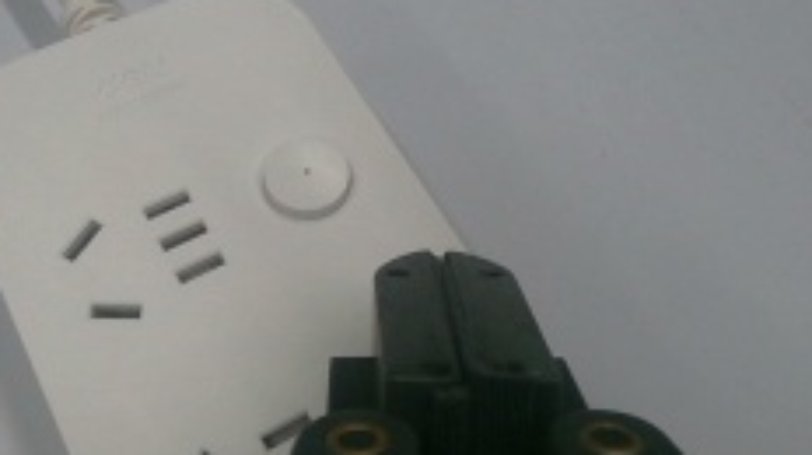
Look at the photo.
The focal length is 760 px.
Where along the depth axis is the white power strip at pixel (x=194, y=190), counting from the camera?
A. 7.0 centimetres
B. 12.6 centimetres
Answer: B. 12.6 centimetres
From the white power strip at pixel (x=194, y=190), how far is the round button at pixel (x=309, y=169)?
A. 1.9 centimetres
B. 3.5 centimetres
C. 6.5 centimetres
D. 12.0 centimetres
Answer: A. 1.9 centimetres
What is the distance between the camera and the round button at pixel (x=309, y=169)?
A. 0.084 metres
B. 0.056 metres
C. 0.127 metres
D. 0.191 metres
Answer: C. 0.127 metres
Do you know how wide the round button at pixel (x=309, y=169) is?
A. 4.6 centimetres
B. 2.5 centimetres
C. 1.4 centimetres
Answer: C. 1.4 centimetres
